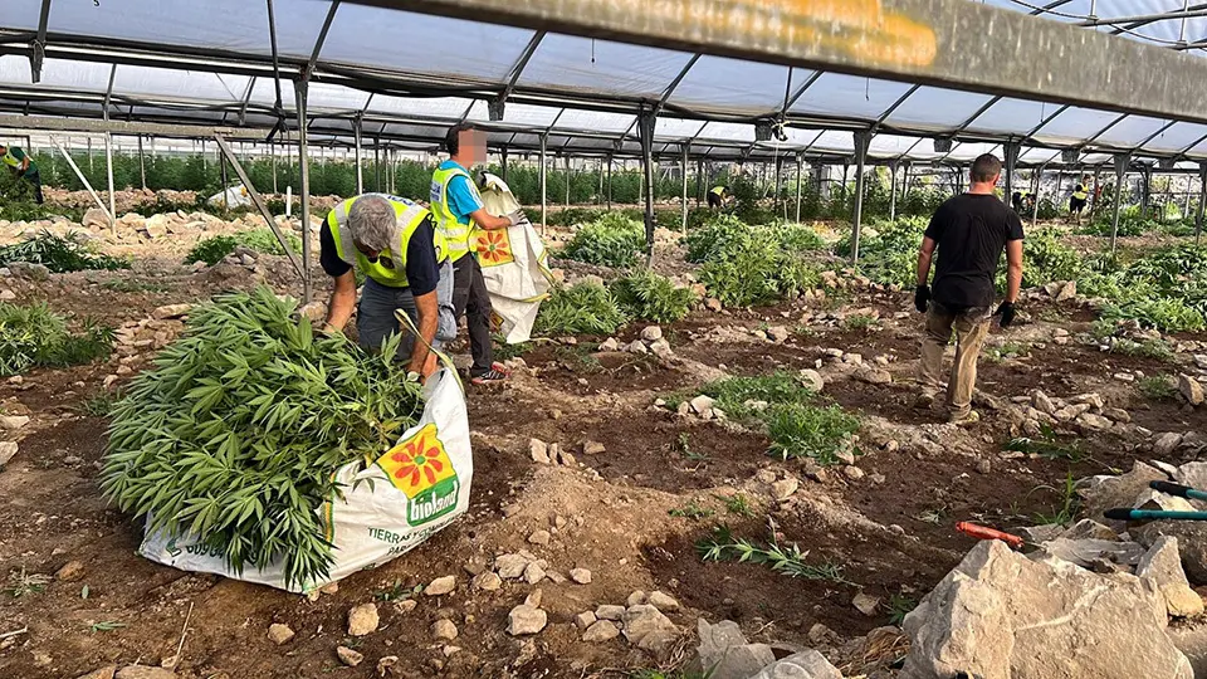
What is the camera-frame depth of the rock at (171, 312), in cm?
750.0
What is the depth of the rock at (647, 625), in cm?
286.5
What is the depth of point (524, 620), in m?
2.924
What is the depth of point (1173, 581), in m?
2.281
